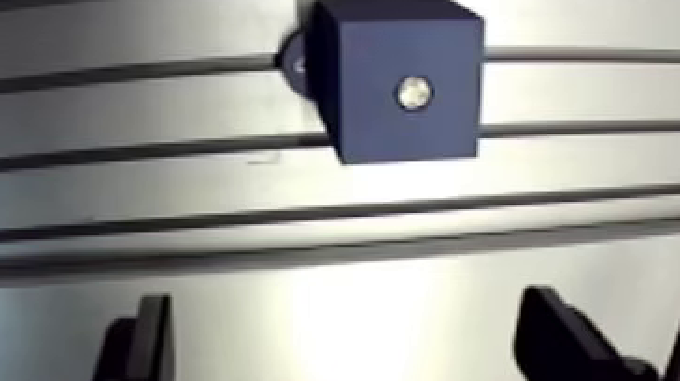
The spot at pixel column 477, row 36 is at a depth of 13.7 inches.
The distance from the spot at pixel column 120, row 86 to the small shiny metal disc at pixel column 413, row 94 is 6.6 inches.
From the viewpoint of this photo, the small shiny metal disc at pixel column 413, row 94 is 14.0 inches away.
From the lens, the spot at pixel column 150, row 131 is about 16.3 inches away.
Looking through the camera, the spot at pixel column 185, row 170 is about 16.9 inches away.
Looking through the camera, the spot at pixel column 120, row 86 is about 15.7 inches away.
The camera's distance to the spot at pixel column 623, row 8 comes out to 16.9 inches.
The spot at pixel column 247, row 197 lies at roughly 17.4 inches from the camera.
